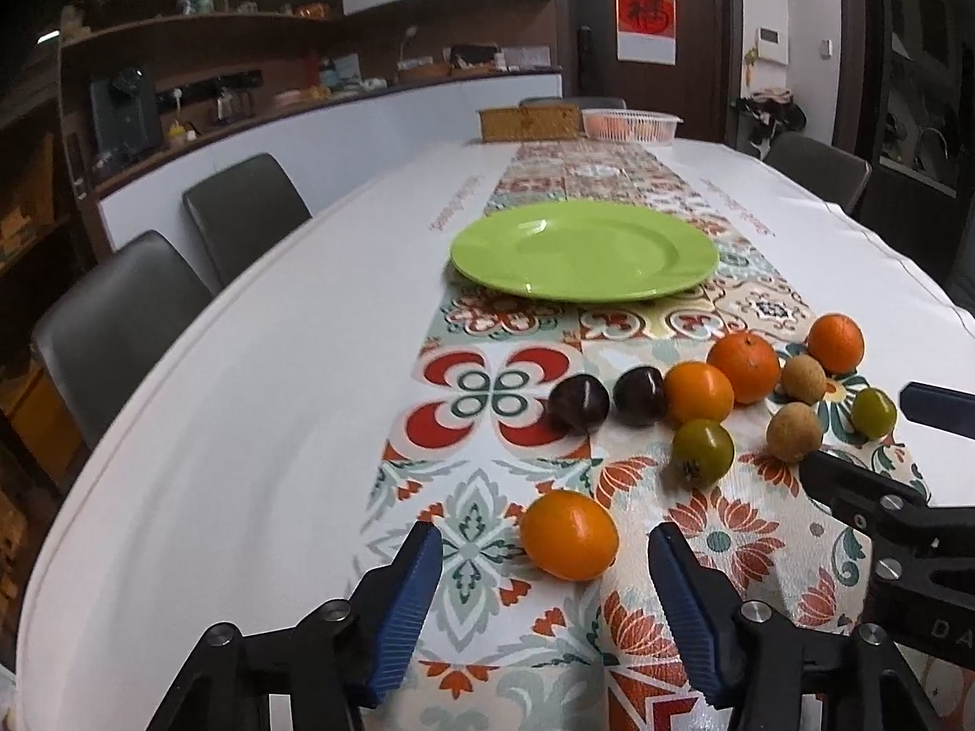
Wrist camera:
1. To get the green tomato at <701, 450> out of the picture by the longest sideways route, do I slide it left or right?
Left.
2. To move the green tomato at <701, 450> toward the middle of the image, do I slide it right or left?
Left.
